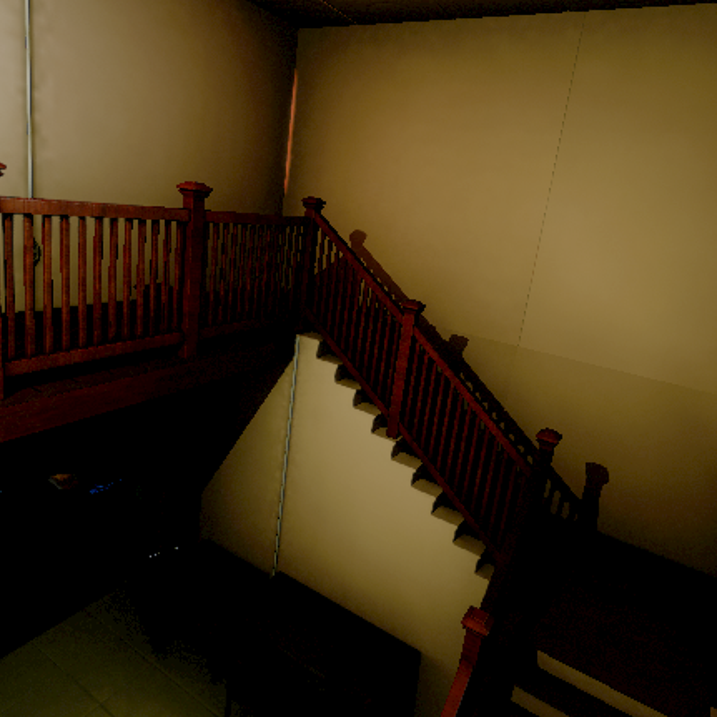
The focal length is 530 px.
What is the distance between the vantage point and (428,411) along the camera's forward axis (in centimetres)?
392

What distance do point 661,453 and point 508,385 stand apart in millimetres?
1349

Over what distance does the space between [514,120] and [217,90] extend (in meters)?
2.73

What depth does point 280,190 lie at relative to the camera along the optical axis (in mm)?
5910

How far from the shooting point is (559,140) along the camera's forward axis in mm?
4394

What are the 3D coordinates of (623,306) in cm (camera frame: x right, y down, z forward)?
(220, -44, 440)

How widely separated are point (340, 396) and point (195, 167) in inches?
101

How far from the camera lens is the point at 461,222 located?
497 cm

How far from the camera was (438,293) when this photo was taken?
523 centimetres

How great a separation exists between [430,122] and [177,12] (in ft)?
7.79

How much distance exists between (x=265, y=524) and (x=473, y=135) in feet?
13.2

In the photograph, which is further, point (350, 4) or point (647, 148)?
point (350, 4)

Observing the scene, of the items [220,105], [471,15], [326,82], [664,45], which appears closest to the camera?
[664,45]

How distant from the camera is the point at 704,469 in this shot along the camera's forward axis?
4326mm

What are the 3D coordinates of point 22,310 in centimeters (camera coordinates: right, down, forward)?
(-247, -37, 390)

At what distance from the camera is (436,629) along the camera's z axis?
13.6ft

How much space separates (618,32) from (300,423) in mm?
4012

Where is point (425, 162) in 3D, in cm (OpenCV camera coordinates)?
(65, -191, 504)

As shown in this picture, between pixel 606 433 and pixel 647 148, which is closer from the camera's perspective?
pixel 647 148

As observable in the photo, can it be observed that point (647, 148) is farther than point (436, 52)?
No

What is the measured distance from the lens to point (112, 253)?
9.17ft

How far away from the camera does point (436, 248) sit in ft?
16.9

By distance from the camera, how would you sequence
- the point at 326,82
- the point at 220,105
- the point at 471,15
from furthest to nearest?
the point at 326,82, the point at 220,105, the point at 471,15
